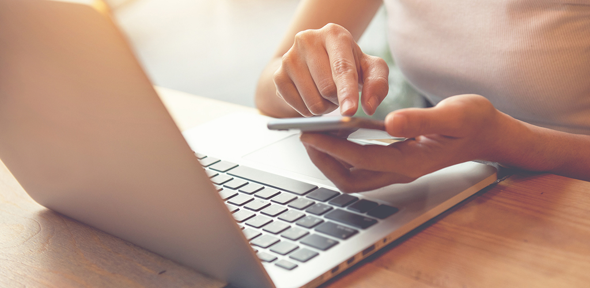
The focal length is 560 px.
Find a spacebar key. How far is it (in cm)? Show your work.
Location: (272, 180)
Opposite edges: (227, 171), (317, 187)
Apparent span = sqrt((317 - 227)^2 + (187 - 171)^2) = 91 px
True span ≈ 8.9 cm
Distance = focal length * true span / apparent span = 560 * 8.9 / 91 = 54.8 cm
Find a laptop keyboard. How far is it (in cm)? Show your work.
Location: (289, 212)
Opposite edges: (197, 157), (390, 215)
Apparent span = sqrt((390 - 197)^2 + (215 - 157)^2) = 202 px
True span ≈ 17.2 cm
Distance = focal length * true span / apparent span = 560 * 17.2 / 202 = 47.7 cm
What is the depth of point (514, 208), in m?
0.49
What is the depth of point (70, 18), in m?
0.34
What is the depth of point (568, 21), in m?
0.68
